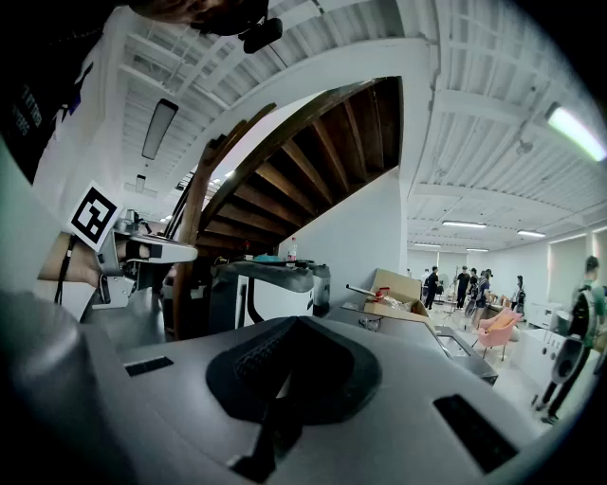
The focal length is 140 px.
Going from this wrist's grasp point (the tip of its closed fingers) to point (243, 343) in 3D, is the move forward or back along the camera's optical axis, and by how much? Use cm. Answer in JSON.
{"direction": "back", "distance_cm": 4.3}

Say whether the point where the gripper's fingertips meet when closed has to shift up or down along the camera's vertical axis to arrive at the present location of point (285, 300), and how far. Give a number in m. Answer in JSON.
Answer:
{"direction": "down", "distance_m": 0.244}

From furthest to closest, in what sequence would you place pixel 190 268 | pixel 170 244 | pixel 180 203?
pixel 180 203 > pixel 190 268 > pixel 170 244

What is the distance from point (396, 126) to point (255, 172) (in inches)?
58.05

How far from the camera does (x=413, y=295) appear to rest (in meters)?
1.320

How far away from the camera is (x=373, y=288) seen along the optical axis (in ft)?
4.908

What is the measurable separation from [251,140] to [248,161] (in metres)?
0.253

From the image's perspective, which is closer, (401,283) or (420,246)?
(401,283)

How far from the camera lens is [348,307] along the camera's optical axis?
1.444 meters

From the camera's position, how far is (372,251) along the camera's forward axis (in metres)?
1.718

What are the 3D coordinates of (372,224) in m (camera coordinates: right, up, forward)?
(0.902, 0.271, 1.739)

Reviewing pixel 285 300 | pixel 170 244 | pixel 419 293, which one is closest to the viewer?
pixel 170 244

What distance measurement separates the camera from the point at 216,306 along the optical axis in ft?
2.618

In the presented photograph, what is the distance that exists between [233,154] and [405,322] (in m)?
1.858

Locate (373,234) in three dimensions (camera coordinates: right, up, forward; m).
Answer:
(0.905, 0.134, 1.727)

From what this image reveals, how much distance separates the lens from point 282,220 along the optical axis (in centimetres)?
190.6

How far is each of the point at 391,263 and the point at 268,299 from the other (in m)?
1.579

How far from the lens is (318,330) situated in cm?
8.8

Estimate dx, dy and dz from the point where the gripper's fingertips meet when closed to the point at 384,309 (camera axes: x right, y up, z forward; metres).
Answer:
(0.631, -0.443, 0.844)

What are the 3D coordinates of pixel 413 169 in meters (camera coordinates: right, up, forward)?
(1.377, 0.952, 1.398)

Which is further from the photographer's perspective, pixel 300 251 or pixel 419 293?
pixel 300 251

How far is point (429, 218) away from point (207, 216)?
4884mm

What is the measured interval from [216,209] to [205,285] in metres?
1.016

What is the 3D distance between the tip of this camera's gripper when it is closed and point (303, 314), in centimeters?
78.3

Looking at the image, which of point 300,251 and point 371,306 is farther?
point 300,251

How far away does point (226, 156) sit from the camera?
115.8 centimetres

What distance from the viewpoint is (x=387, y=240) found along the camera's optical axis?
1.659 m
